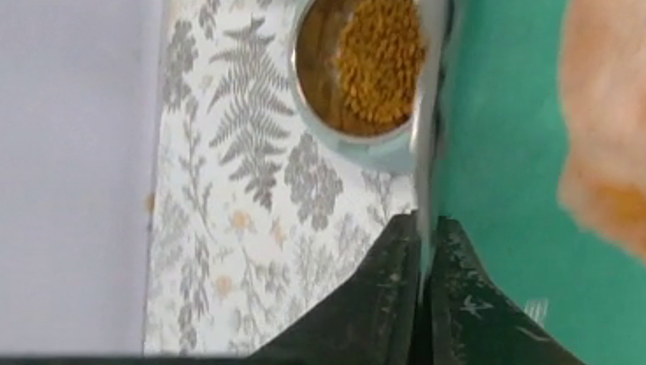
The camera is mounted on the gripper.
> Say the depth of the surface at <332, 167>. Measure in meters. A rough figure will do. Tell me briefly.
Around 0.58m.
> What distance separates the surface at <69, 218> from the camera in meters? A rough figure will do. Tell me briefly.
I'd estimate 0.68m.
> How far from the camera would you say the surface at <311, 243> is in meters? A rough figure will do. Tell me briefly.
Close to 0.59m.
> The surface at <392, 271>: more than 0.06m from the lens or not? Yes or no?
Yes
